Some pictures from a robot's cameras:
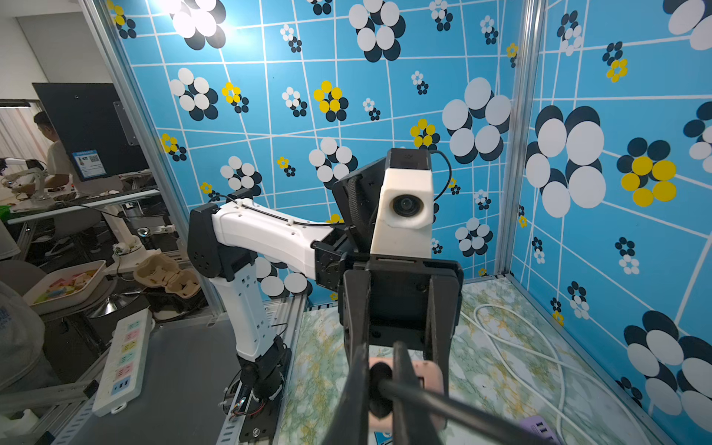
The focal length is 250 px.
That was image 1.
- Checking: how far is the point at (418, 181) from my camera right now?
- 160 millimeters
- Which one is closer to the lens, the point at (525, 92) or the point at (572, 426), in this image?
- the point at (572, 426)
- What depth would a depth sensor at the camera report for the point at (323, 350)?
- 676 millimeters
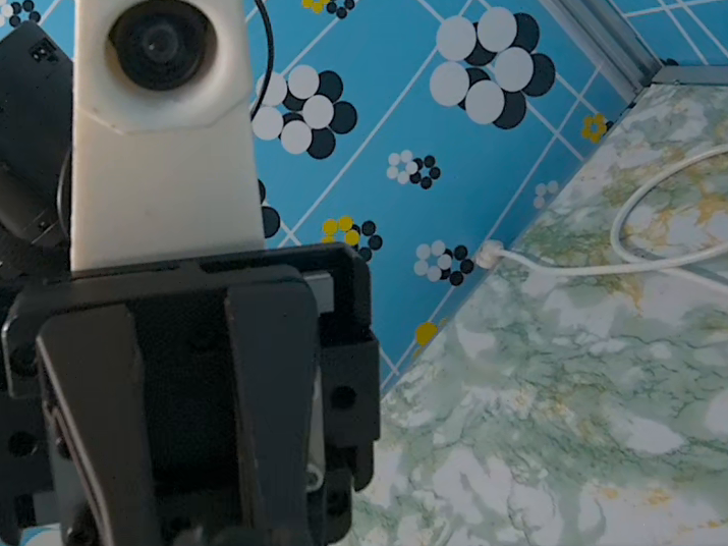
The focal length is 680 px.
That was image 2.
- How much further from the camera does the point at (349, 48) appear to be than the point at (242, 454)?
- 611 millimeters
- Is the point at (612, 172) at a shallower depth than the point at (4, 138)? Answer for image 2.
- nope
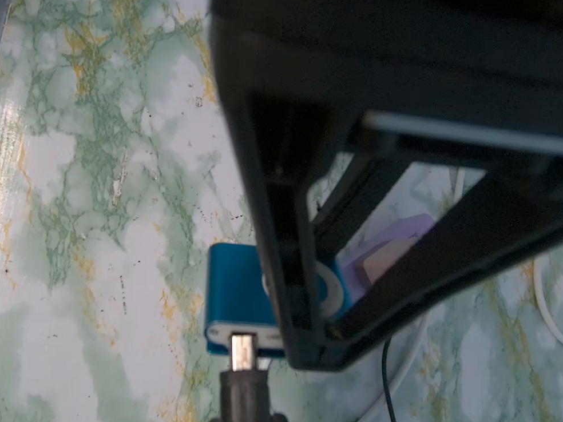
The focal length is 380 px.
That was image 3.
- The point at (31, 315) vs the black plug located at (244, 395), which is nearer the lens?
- the black plug located at (244, 395)
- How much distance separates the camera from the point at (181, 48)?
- 336 millimeters
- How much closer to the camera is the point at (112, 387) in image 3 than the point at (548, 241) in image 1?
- 441 millimeters
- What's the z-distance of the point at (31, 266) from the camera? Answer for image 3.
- 253 millimeters
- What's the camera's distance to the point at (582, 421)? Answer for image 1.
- 485 millimeters
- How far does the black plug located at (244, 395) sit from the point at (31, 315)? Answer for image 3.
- 234 millimeters
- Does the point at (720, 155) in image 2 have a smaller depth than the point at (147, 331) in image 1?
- yep
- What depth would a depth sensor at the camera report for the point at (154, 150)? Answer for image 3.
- 309 millimeters
